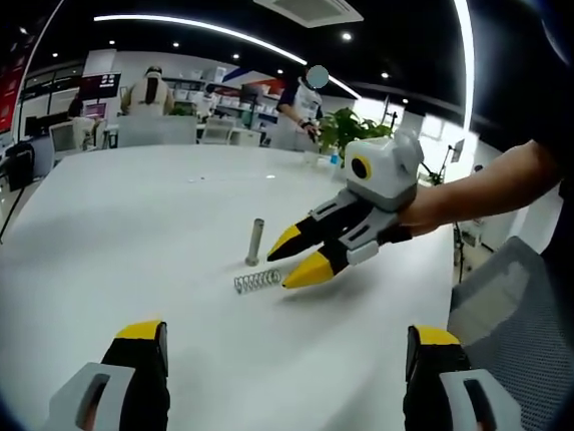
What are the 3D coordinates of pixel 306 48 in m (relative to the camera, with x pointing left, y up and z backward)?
(-0.386, 3.750, -3.644)

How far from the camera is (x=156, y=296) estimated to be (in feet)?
0.543

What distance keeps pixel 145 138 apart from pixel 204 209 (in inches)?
33.56

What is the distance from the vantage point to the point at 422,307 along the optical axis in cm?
22.9

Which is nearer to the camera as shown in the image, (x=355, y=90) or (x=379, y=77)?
(x=379, y=77)

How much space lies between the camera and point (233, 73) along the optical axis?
13.837 feet

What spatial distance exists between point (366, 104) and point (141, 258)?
5.887m

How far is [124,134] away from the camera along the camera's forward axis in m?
0.760

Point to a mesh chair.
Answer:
(518,311)

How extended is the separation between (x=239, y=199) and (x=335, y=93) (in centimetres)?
593.7

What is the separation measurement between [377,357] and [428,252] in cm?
35.5

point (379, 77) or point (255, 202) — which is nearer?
point (255, 202)

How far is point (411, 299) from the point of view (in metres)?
0.243

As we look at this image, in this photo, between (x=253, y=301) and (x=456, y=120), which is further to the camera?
(x=456, y=120)

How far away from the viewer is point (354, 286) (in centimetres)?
25.2

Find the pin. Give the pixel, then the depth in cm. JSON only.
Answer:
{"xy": [255, 241], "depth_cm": 23.8}

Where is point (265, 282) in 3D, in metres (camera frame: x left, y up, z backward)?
(0.023, -0.072, -0.220)

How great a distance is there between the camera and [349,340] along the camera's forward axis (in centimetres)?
17.1

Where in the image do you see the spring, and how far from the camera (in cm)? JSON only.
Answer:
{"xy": [257, 279], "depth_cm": 21.6}

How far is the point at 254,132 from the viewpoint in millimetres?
3078
